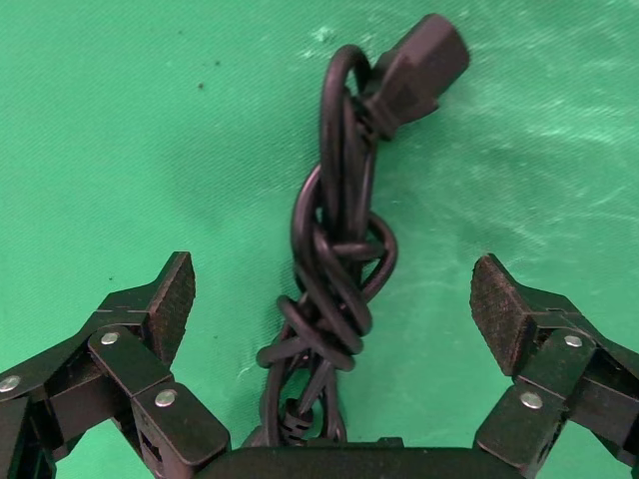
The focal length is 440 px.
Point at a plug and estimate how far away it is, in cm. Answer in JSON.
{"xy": [421, 65], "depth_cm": 13.8}
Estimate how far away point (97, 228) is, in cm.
19.8
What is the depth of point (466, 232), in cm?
17.7
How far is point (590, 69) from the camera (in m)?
0.15
